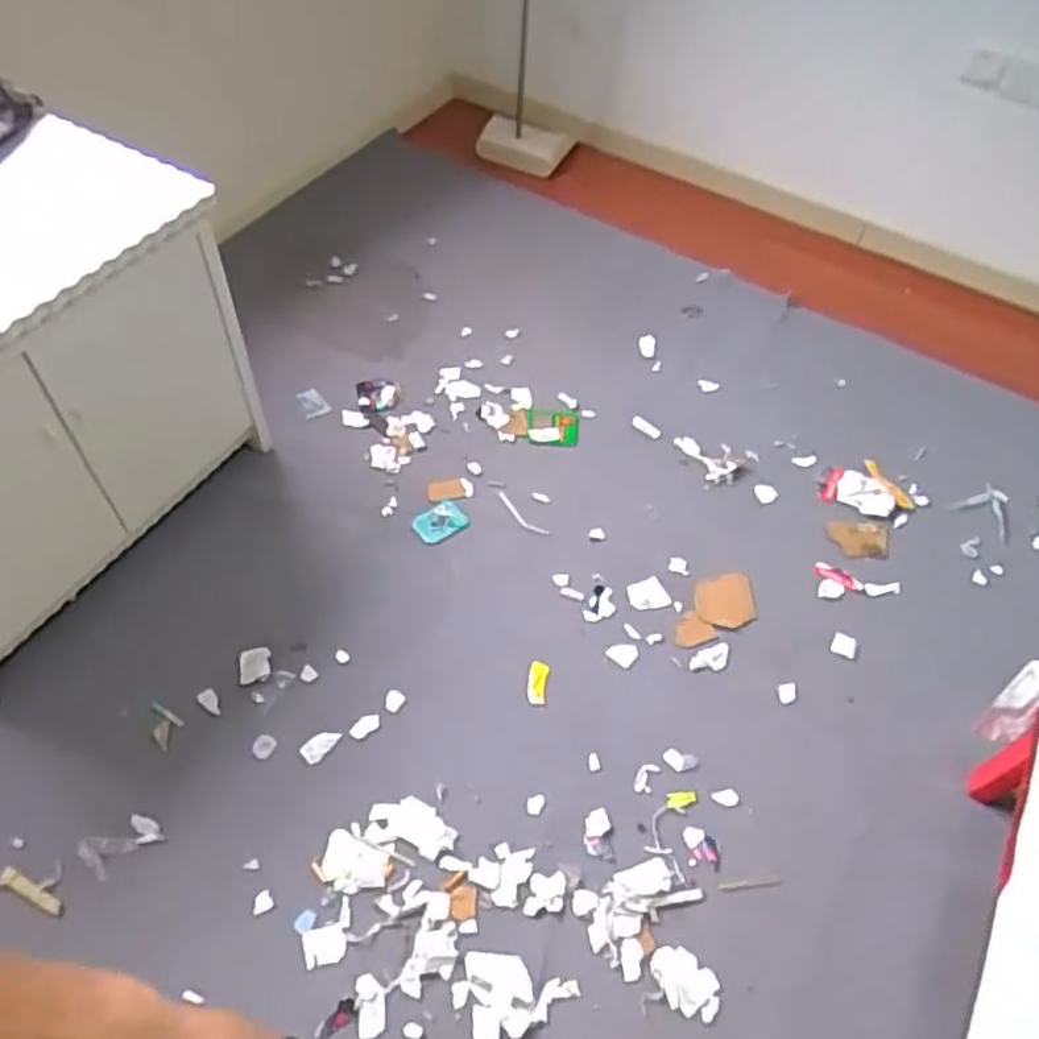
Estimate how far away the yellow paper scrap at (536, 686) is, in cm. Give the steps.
Edge pixels: (540, 660), (534, 706)
Real size ≈ 8.6 cm
Size in the image = √((540 - 534)² + (706 - 660)²) = 46 px
Focal length ≈ 820 px
Depth = focal length × real size / size in the image = 820 × 8.6 / 46 = 153.3 cm
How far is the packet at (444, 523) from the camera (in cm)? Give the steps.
Edge pixels: (416, 536), (462, 510)
Real size ≈ 11.1 cm
Size in the image = √((462 - 416)² + (536 - 510)²) = 53 px
Depth = focal length × real size / size in the image = 820 × 11.1 / 53 = 171.7 cm
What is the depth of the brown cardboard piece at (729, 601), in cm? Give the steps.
Edge pixels: (693, 601), (754, 601)
Real size ≈ 12.3 cm
Size in the image = 754 - 693 = 61 px
Depth = focal length × real size / size in the image = 820 × 12.3 / 61 = 165.3 cm
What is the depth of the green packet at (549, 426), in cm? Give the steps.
Edge pixels: (526, 427), (579, 427)
Real size ≈ 12.2 cm
Size in the image = 579 - 526 = 53 px
Depth = focal length × real size / size in the image = 820 × 12.2 / 53 = 188.8 cm
